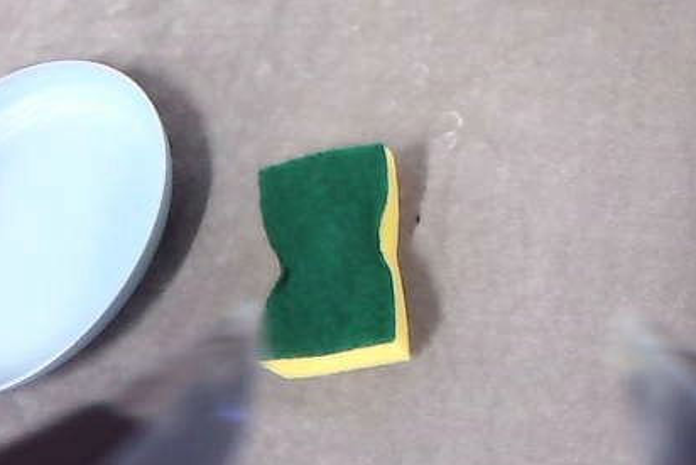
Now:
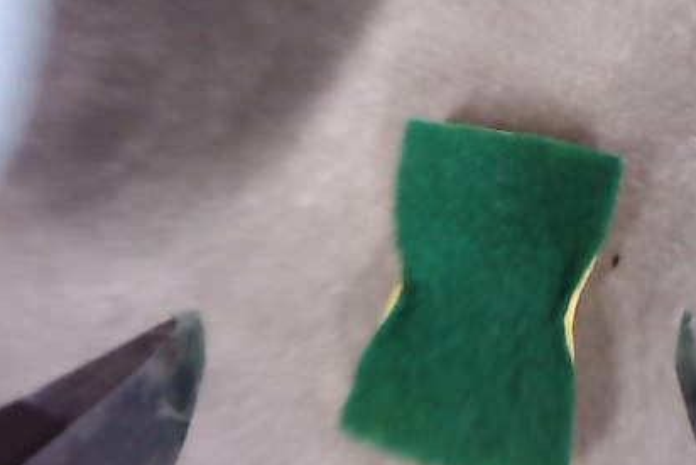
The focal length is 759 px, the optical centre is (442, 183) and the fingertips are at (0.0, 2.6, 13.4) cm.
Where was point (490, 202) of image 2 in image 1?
[313, 192]
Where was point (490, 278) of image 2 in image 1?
[323, 234]
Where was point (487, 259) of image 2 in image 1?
[319, 225]
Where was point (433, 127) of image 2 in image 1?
[273, 168]
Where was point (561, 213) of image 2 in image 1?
[356, 184]
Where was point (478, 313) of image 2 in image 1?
[322, 256]
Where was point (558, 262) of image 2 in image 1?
[360, 211]
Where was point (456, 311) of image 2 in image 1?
[309, 260]
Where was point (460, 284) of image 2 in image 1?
[308, 246]
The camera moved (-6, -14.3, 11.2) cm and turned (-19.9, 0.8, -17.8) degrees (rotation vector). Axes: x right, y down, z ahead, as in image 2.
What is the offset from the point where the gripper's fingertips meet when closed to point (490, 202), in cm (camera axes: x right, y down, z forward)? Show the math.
Match in image 1: (313, 192)
Lens distortion: small
With the camera's turn undone = (313, 192) rotated by (19.9, -0.8, 17.8) degrees = (340, -124)
Shift in y = -124 − 202 = -326 px
Pixels from centre = -124 − 183 = -307 px
Depth = (focal length × move down − pixels from centre × move ahead) ÷ shift = (759 × (-14.3) − (-307) × 11.2) ÷ (-326) = (-10853.7 − (-3438.4)) ÷ (-326) = -7415.3 ÷ (-326) = 22.7 cm
Right of the camera = (x − centre x) × depth ÷ focal length = (490 − 442) × 22.7 ÷ 759 = 1.4 cm
Down from the camera = (y − centre y) × depth ÷ focal length = (202 − 183) × 22.7 ÷ 759 = 0.6 cm
From the fingertips = (right, down, depth) − fingertips = (1.4, 0.6, 22.7) − (0.0, 2.6, 13.4) = (1.4, -2.0, 9.3) cm
Between the fingers? no
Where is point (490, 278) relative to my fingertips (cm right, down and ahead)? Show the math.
Match in image 1: (323, 234)
Lens distortion: small
With the camera's turn undone = (323, 234) rotated by (19.9, -0.8, 17.8) degrees = (338, -75)
Shift in y = -75 − 278 = -353 px
Pixels from centre = -75 − 183 = -258 px
Depth = (focal length × move down − pixels from centre × move ahead) ÷ shift = (759 × (-14.3) − (-258) × 11.2) ÷ (-353) = (-10853.7 − (-2889.6)) ÷ (-353) = -7964.1 ÷ (-353) = 22.6 cm
Right of the camera = (x − centre x) × depth ÷ focal length = (490 − 442) × 22.6 ÷ 759 = 1.4 cm
Down from the camera = (y − centre y) × depth ÷ focal length = (278 − 183) × 22.6 ÷ 759 = 2.8 cm
From the fingertips = (right, down, depth) − fingertips = (1.4, 2.8, 22.6) − (0.0, 2.6, 13.4) = (1.4, 0.2, 9.2) cm
Between the fingers? no
